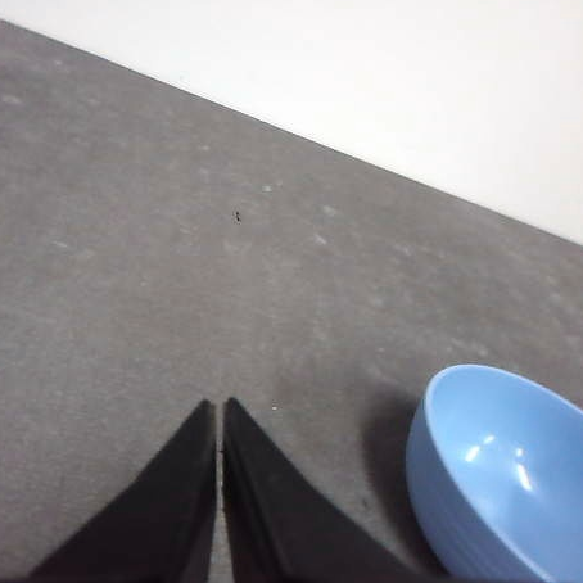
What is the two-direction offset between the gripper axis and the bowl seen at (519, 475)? Right: 15.8 centimeters / down: 13.7 centimeters.
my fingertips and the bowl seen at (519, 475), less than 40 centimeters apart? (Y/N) Y.
